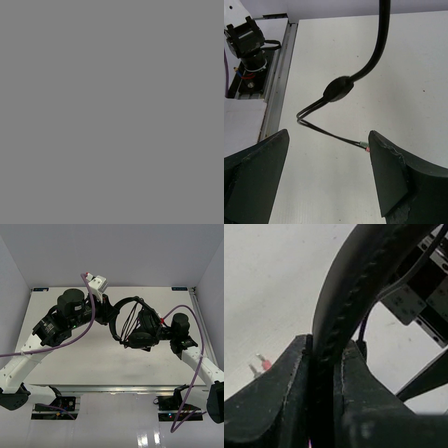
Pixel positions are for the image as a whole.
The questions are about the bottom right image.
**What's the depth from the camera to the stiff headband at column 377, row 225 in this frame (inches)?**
That's 4.3 inches.

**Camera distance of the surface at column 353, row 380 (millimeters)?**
Depth: 102 millimeters.

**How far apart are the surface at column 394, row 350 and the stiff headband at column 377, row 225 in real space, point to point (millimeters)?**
About 521 millimeters, straight-line.

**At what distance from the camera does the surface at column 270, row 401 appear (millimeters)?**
90 millimeters.

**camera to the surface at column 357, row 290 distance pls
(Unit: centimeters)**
Maybe 11.2 centimeters.

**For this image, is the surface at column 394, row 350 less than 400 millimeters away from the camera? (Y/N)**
N

